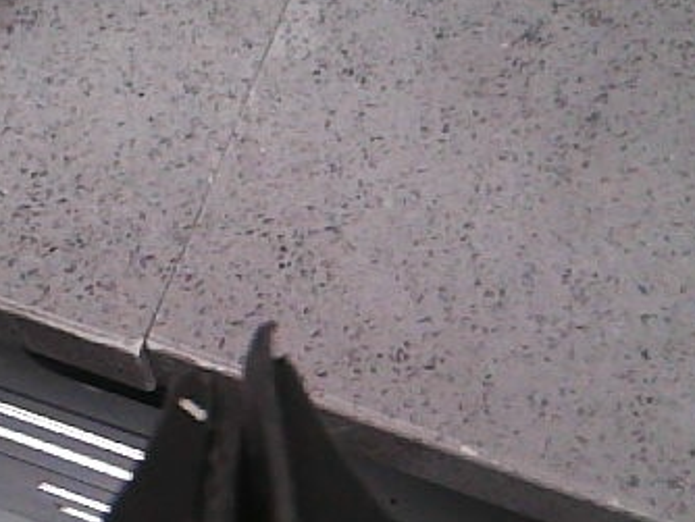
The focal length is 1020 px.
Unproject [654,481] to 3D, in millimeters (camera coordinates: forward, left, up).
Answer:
(295, -81, -58)

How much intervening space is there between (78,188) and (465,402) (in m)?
0.135

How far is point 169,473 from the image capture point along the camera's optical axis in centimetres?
9.0

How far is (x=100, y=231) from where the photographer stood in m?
0.315

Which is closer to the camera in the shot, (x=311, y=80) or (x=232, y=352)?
(x=232, y=352)

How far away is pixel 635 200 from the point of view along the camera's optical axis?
330 millimetres

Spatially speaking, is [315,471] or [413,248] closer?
[315,471]

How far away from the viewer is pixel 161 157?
32.7cm

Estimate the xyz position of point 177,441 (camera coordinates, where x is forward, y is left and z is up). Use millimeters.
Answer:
(95, 16, -17)

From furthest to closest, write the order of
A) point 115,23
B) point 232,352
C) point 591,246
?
point 115,23 → point 591,246 → point 232,352

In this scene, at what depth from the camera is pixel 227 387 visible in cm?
10.8

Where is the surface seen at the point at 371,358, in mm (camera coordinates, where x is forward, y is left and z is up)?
(304, -7, -28)

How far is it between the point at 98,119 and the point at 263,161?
5.7 centimetres

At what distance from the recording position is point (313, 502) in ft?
0.284

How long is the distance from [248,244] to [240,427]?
0.219 m

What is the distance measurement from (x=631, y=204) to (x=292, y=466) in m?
0.258

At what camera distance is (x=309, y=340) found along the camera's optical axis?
0.305 metres

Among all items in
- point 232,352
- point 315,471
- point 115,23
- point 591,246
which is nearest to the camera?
point 315,471

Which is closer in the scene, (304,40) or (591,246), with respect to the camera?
(591,246)

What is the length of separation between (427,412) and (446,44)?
0.420 ft

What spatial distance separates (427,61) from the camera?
34.8 centimetres

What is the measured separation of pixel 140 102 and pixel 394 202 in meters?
0.091

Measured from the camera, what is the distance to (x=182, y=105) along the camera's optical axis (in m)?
0.336
